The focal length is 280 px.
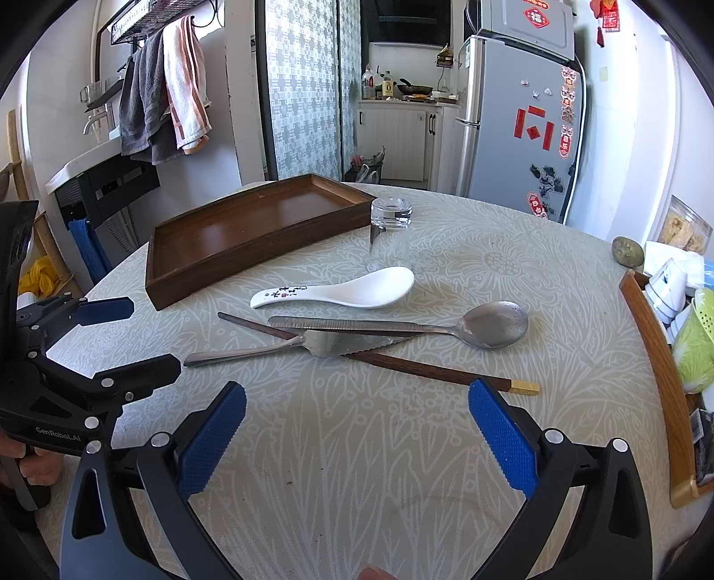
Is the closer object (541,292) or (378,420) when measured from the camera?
(378,420)

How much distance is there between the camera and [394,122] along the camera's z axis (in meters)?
1.77

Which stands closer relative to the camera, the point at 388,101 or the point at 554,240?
the point at 554,240

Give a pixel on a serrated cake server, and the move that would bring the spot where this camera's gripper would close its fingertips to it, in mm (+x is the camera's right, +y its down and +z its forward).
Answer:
[327,344], offset (-20, -7, 55)

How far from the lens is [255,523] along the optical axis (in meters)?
0.10

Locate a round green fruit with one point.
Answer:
(627,251)

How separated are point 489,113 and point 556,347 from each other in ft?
2.58

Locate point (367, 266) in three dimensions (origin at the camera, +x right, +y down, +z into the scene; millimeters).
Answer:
(11, -33, 260)

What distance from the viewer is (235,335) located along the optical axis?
0.20m

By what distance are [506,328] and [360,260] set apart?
153 mm

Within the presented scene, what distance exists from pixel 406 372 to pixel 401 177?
2.21 metres

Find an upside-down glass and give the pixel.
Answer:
[390, 232]

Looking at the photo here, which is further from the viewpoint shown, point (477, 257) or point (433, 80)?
point (433, 80)

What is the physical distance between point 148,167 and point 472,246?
1.07m

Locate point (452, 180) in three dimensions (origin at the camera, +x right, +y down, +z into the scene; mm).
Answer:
(380, -477, 955)

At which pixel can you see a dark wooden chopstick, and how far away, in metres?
(424, 370), 0.166 metres

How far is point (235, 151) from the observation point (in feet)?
2.13

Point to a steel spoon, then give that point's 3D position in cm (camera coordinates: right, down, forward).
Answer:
(487,328), at (9.2, 1.9, 17.6)

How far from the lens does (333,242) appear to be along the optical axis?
0.30 m

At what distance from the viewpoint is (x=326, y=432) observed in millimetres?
142

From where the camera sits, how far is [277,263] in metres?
0.27

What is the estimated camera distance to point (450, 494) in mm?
110

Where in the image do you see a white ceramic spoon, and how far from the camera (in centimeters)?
(347,290), 22.1 centimeters
